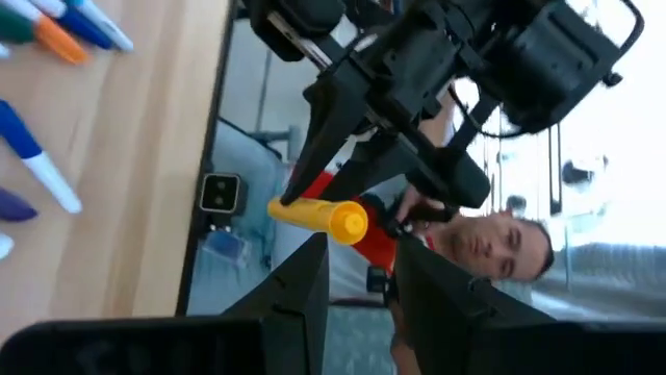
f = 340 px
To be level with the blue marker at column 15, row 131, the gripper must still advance 0.106 meters.
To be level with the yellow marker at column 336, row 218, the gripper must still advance 0.037 meters.
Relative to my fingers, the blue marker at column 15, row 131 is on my left.
